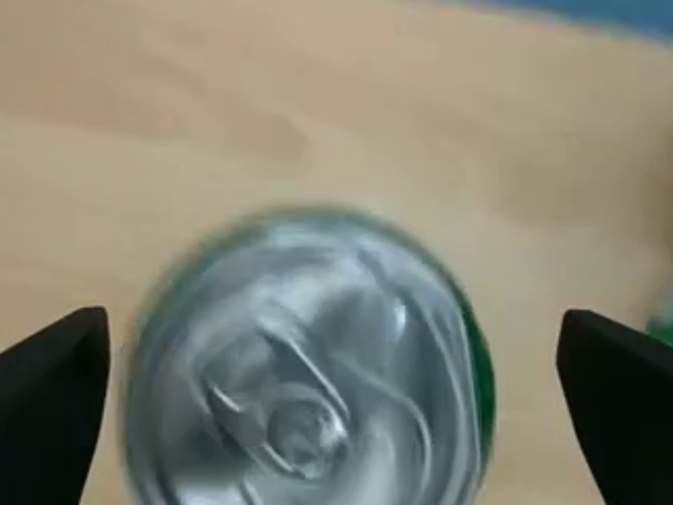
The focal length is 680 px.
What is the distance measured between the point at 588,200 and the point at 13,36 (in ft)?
0.658

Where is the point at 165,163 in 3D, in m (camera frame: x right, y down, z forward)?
(-0.057, -0.030, 0.220)

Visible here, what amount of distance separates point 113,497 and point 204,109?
0.128m

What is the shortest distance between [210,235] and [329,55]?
0.073m

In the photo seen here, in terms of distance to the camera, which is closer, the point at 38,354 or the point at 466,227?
the point at 38,354

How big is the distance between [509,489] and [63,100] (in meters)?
0.190

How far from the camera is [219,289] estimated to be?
3.82 inches

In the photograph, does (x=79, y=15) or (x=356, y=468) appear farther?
(x=79, y=15)

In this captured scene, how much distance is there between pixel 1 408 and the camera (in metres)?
0.067

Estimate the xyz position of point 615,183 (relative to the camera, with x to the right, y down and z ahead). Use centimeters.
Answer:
(8.9, -2.2, 22.3)

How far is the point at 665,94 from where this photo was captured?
0.227 metres

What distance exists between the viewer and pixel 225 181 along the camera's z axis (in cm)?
22.0

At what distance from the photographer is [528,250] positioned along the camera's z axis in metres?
0.220

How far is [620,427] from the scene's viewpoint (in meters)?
0.096

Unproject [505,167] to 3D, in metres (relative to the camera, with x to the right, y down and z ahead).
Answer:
(0.054, -0.028, 0.223)

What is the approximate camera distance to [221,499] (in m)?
0.095

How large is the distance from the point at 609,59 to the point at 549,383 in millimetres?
108

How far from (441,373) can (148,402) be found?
42 millimetres

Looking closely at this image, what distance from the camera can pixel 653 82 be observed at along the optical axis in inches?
8.96

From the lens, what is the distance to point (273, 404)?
9.5 cm

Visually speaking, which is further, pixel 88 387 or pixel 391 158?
pixel 391 158
